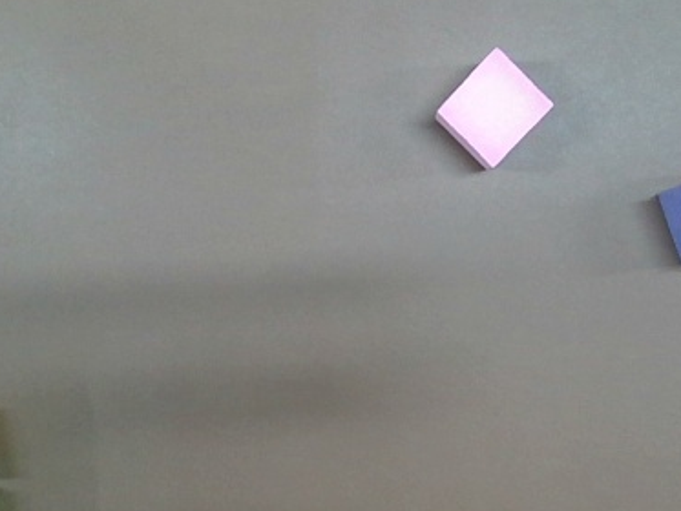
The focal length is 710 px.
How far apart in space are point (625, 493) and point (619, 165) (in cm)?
28.0

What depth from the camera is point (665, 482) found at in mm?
575

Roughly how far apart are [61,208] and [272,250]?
0.604ft

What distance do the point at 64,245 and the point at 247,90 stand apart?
0.206 meters

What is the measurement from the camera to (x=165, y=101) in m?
0.598

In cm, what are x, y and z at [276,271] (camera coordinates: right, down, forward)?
(-5.3, 1.4, 60.1)

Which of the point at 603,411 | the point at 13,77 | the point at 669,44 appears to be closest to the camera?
the point at 669,44

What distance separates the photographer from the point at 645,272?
0.559 metres

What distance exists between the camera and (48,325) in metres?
0.634

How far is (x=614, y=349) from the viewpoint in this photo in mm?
569

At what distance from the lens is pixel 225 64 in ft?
1.931

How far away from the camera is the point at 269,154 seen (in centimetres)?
59.1

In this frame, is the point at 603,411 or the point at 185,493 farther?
the point at 185,493

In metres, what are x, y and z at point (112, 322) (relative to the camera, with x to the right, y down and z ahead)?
(-0.196, 0.058, 0.626)

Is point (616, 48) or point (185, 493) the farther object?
point (185, 493)

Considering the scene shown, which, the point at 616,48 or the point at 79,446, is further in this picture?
the point at 79,446

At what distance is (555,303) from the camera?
57.2 centimetres

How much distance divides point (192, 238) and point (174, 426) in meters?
0.167

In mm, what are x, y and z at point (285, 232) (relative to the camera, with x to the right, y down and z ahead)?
(-45, -18, 596)

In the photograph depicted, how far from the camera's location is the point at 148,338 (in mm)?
623

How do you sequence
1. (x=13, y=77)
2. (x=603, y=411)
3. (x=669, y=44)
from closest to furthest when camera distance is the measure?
1. (x=669, y=44)
2. (x=603, y=411)
3. (x=13, y=77)

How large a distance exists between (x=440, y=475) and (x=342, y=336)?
149mm

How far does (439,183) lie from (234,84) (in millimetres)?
184
